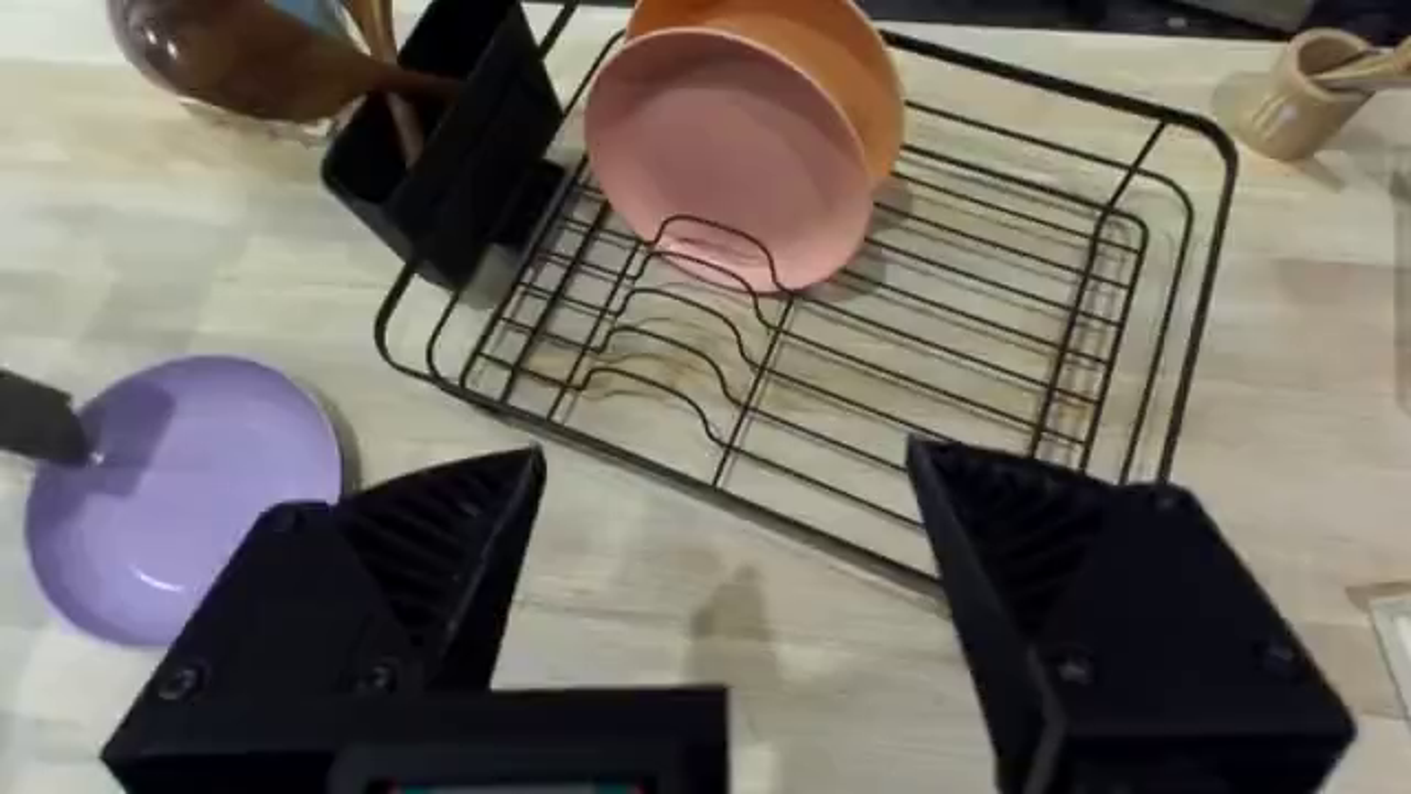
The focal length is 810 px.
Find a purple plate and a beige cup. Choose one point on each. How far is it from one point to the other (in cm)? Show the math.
Purple plate: pixel (212, 440), depth ≈ 51.0 cm
Beige cup: pixel (1295, 113), depth ≈ 51.1 cm
Offset in the image plane ≈ 71.7 cm
Depth offset = 51.1 − 51.0 = 0.1 cm
Distance = √(offset in the image plane² + depth offset²) = √(71.7² + 0.1²) = 71.7 cm
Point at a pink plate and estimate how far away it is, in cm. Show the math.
Location: (722, 140)
Edge pixels: (610, 63), (849, 258)
Size in pixels = √((849 − 610)² + (258 − 63)²) = 308 px
True size ≈ 17.3 cm
Distance from the camera = focal length × true size / size in pixels = 810 × 17.3 / 308 = 45.5 cm
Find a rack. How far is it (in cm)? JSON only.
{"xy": [1002, 329], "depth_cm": 51.1}
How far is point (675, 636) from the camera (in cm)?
45.7
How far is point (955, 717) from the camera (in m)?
0.43
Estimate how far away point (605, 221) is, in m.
0.56
